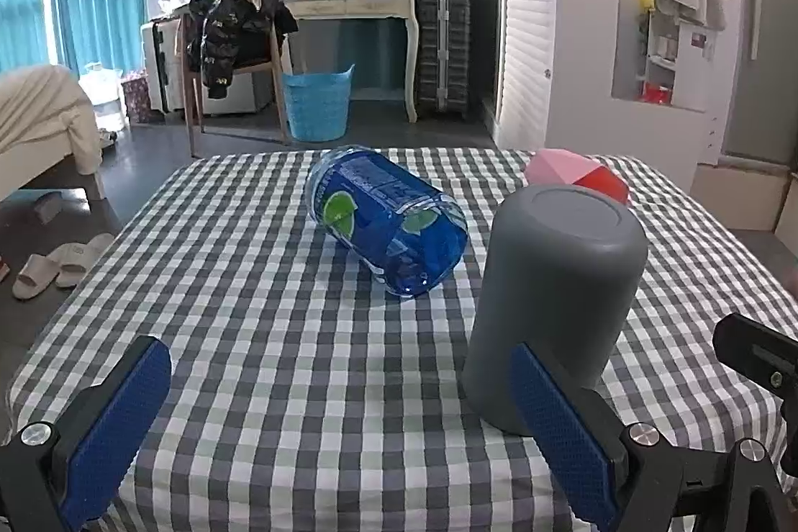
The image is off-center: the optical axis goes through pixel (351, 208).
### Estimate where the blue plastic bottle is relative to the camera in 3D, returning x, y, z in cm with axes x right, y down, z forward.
(3.0, 0.3, 24.8)

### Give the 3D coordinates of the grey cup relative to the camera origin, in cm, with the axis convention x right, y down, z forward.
(7.8, 3.1, 14.6)

